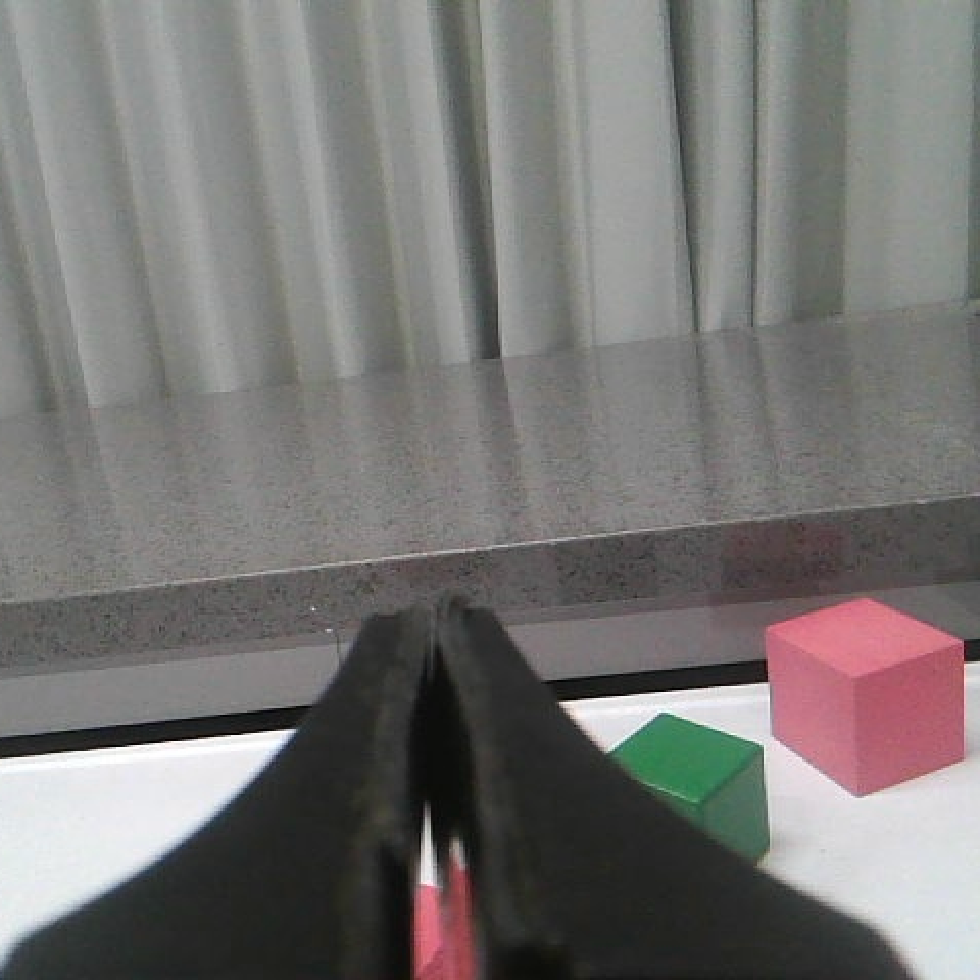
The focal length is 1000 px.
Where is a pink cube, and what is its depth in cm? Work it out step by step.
Position in the image: (862, 693)
Edge pixels: (860, 599), (876, 790)
Size in the image = sqrt((876 - 860)^2 + (790 - 599)^2) = 192 px
Actual size: about 8.9 cm
Distance = focal length * actual size / size in the image = 1000 * 8.9 / 192 = 46.4 cm
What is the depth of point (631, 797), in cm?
7.4
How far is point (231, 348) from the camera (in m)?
1.10
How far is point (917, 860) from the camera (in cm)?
40.6
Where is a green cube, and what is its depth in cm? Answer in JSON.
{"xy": [697, 776], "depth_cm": 40.1}
